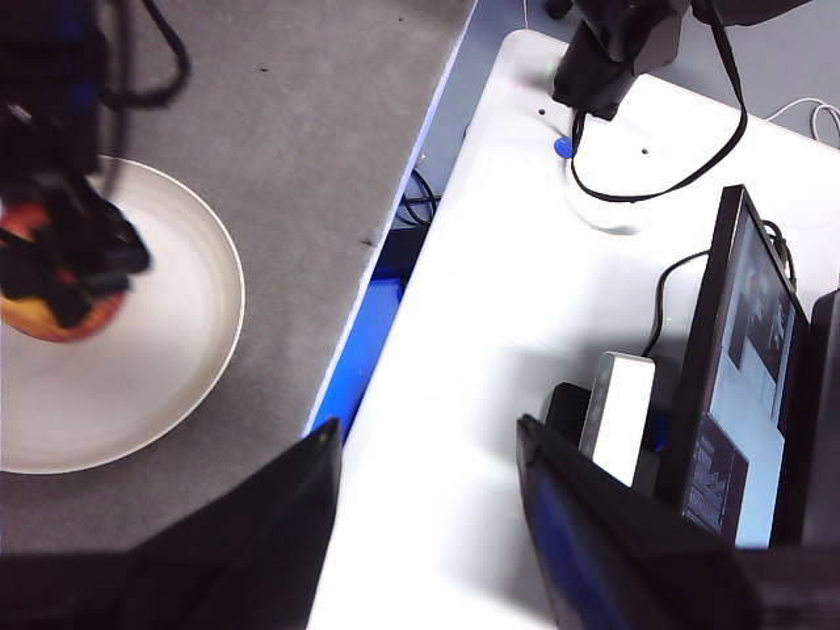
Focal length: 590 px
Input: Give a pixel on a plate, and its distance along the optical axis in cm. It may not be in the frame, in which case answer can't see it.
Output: 146,356, 37 cm
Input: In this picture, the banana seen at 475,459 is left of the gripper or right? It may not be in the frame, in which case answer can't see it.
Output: can't see it
